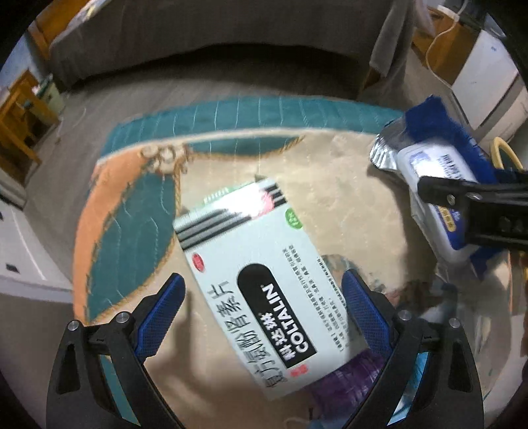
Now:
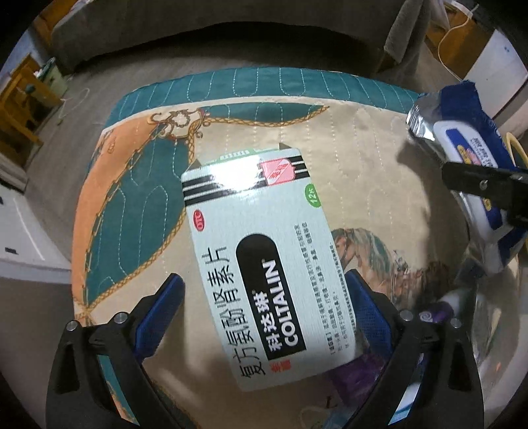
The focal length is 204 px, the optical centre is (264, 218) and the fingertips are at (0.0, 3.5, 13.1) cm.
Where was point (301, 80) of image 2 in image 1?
[278, 111]
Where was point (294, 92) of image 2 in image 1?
[272, 124]
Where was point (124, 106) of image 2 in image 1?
[117, 137]
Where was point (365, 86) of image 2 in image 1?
[342, 111]
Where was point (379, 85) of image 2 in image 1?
[357, 107]
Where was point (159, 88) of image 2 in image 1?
[148, 122]
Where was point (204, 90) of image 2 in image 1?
[188, 125]
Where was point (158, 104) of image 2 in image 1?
[147, 138]
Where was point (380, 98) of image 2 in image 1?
[356, 123]
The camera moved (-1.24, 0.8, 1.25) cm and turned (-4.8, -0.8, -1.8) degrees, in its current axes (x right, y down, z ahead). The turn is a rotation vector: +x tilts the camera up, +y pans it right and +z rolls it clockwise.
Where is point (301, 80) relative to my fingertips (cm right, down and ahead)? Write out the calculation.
Match in image 1: (278, 111)
Lens distortion: too large to triangulate
Estimated depth ~ 13.9 cm
Right of the camera ~ 3.0 cm
Down from the camera ~ -11.4 cm
From the fingertips = (right, down, depth) - fingertips = (3.0, -11.4, 13.9) - (0.0, 3.5, 13.1) = (3.0, -14.9, 0.8) cm
Is that point where the fingertips would close? no
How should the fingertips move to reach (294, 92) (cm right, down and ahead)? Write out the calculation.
Match in image 1: (272, 124)
Lens distortion: too large to triangulate
Estimated depth ~ 13.6 cm
Right of the camera ~ 2.3 cm
Down from the camera ~ -9.8 cm
From the fingertips = (right, down, depth) - fingertips = (2.3, -9.8, 13.6) - (0.0, 3.5, 13.1) = (2.3, -13.3, 0.5) cm
Is that point where the fingertips would close? no
